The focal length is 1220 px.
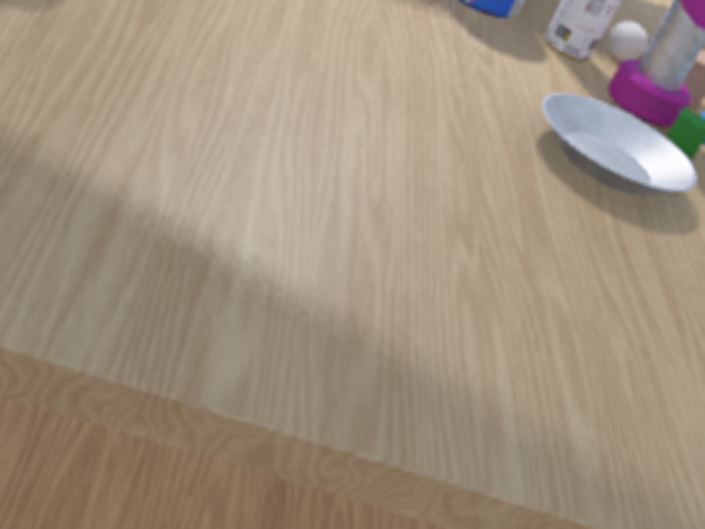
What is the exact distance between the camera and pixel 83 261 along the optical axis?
632 millimetres

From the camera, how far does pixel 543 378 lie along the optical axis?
707 mm

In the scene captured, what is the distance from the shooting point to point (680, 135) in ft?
3.629

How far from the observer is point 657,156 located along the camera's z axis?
1042mm

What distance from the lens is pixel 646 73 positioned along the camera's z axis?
114.0cm

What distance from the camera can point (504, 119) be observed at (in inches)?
39.64

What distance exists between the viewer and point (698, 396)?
0.758 metres

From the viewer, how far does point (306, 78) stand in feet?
3.011

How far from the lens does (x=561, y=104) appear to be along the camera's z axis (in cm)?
103.5
